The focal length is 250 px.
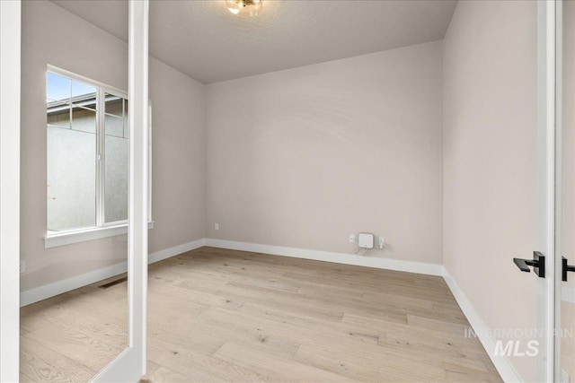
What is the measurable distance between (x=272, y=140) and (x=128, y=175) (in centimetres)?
280

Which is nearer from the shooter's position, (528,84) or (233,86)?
(528,84)

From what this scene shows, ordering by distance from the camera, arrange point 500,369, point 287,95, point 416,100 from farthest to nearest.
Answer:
point 287,95 → point 416,100 → point 500,369

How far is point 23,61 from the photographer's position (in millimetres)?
840

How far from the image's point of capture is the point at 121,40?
136 centimetres

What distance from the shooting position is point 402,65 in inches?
127

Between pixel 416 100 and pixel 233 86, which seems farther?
pixel 233 86

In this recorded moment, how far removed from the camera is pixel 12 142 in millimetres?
783

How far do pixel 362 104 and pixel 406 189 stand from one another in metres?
1.30

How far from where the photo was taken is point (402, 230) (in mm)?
3254

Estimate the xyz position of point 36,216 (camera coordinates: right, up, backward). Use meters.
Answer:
(-0.99, -0.10, -0.98)

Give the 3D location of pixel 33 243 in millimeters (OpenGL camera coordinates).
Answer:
(-986, -203, -969)

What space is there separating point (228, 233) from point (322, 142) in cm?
224

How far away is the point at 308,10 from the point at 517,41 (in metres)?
1.92

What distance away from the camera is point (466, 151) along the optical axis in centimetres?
215

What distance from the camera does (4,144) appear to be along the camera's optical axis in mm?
764

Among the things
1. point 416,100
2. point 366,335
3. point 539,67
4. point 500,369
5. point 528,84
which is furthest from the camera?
point 416,100

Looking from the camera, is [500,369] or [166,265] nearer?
[500,369]

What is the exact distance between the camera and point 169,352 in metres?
1.66

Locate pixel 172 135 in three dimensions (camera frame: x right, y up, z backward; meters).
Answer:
(-1.78, 0.86, -3.85)

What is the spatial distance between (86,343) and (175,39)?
3313 millimetres

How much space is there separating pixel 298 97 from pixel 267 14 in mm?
1293

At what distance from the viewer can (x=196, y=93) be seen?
4305 mm
